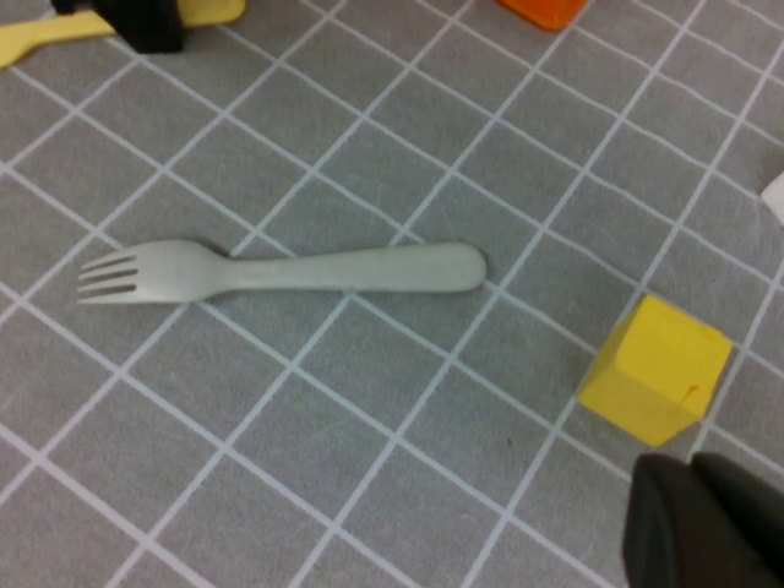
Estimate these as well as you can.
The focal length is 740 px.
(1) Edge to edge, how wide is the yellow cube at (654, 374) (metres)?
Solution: About 0.041 metres.
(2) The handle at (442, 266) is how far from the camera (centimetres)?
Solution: About 29.7 centimetres.
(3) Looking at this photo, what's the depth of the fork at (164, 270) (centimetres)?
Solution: About 27.3 centimetres.
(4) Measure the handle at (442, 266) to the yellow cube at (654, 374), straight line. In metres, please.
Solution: About 0.090 metres.
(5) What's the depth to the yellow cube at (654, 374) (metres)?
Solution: About 0.257 metres.
